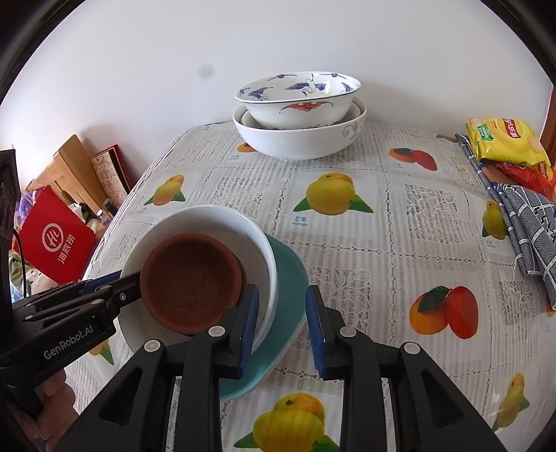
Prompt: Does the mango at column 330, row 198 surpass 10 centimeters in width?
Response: No.

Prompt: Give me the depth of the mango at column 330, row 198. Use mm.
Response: 237 millimeters.

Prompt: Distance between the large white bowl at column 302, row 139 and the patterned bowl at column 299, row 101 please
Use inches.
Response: 1.8 inches.

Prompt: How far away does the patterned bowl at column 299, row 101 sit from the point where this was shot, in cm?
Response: 20.0 centimeters.

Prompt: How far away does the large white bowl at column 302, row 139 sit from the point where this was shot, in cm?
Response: 22.9 centimeters.

